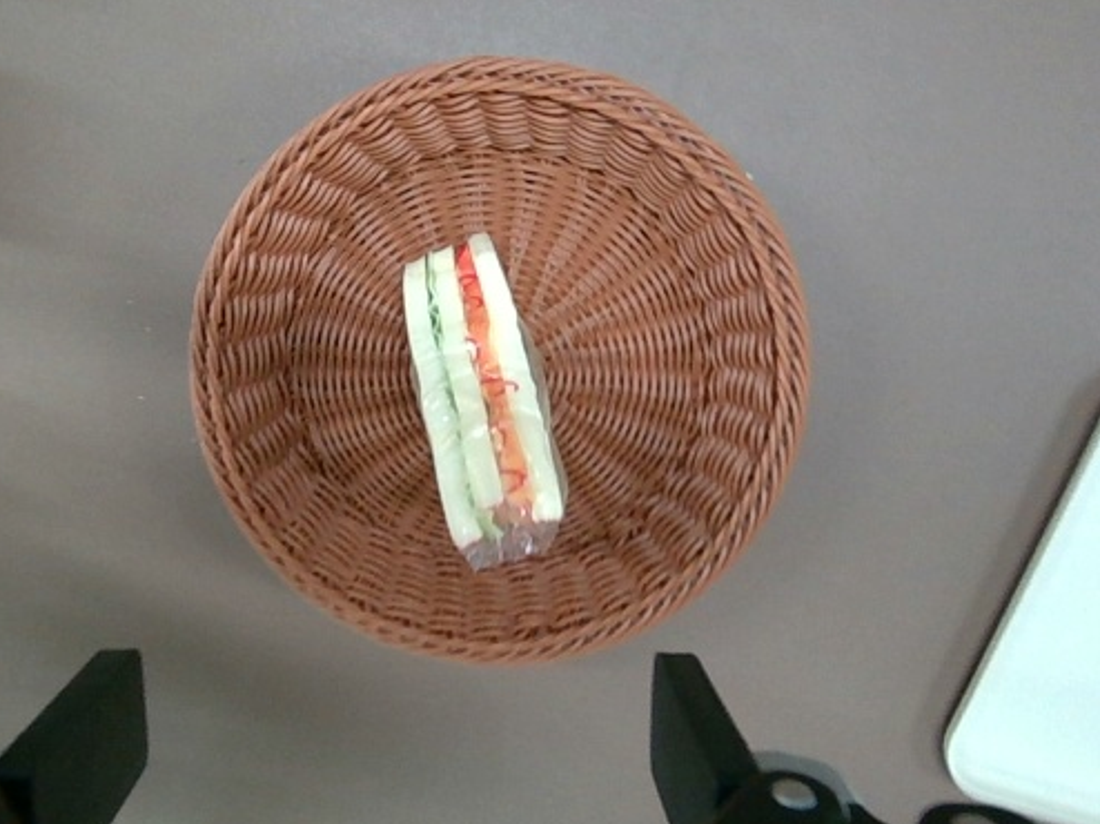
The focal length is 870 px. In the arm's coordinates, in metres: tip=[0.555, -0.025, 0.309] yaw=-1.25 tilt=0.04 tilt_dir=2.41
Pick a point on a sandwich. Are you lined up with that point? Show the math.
Sandwich: pixel (482, 410)
Going straight down, the gripper lands at: (455, 422)
Offset right in the picture ≈ 0.011 m
Offset up in the picture ≈ 0.005 m
Picture right, in the arm's axes = (cos(yaw), sin(yaw)) = (cos(-1.25), sin(-1.25)) = (0.315, -0.949)
Picture up, in the arm's axes = (-sin(yaw), cos(yaw)) = (0.949, 0.315)
Move = offset right * picture right + offset up * picture up = 0.011 * (0.315, -0.949) + 0.005 * (0.949, 0.315) = (0.008, -0.009) m
Goal = tip + move = (0.555, -0.025) + (0.008, -0.009) = (0.563, -0.034) m
Distance to move = sqrt(0.008^2 + (-0.009)^2) = 0.012 m
Lined up (within 0.02 m)? 0.012 < 0.02, so yes
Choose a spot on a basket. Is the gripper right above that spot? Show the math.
Basket: pixel (272, 266)
Going straight down, the gripper lands at: (455, 422)
Offset right in the picture ≈ -0.092 m
Offset up in the picture ≈ 0.063 m
Picture right, in the arm's axes = (cos(yaw), sin(yaw)) = (cos(-1.25), sin(-1.25)) = (0.315, -0.949)
Picture up, in the arm's axes = (-sin(yaw), cos(yaw)) = (0.949, 0.315)
Move = offset right * picture right + offset up * picture up = -0.092 * (0.315, -0.949) + 0.063 * (0.949, 0.315) = (0.031, 0.107) m
Goal = tip + move = (0.555, -0.025) + (0.031, 0.107) = (0.586, 0.082) m
Distance to move = sqrt(0.031^2 + 0.107^2) = 0.111 m
Lined up (within 0.02 m)? 0.111 >= 0.02, so no
